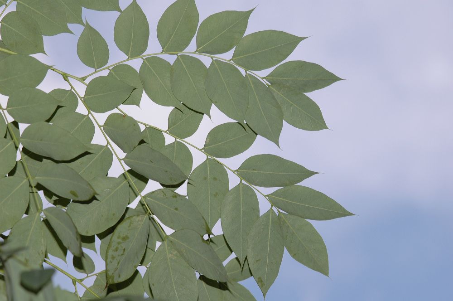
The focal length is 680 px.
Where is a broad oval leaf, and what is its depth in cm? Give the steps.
Location: (272, 171)
Edges: (238, 169), (315, 173)
Size in the image = sqrt((315 - 238)**2 + (173 - 169)**2) = 77 px
True size ~ 5.5 cm
Depth = focal length * true size / size in the image = 680 * 5.5 / 77 = 48.6 cm
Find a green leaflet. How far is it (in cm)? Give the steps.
Location: (266, 250)
Edges: (263, 294), (269, 209)
Size in the image = sqrt((269 - 263)**2 + (294 - 209)**2) = 85 px
True size ~ 5.8 cm
Depth = focal length * true size / size in the image = 680 * 5.8 / 85 = 46.4 cm
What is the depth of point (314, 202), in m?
0.476
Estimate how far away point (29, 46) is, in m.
0.478
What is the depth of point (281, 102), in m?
0.486
